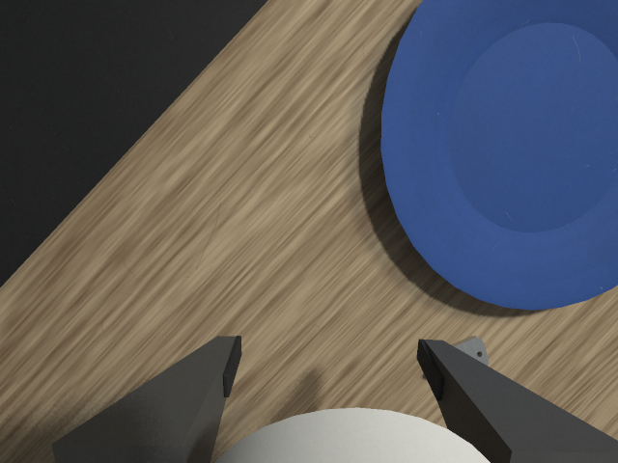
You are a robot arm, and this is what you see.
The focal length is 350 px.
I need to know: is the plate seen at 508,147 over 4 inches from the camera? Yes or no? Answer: yes
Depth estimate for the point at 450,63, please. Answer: 192 millimetres
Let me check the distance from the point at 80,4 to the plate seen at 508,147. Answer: 1156 millimetres
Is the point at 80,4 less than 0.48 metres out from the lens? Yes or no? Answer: no
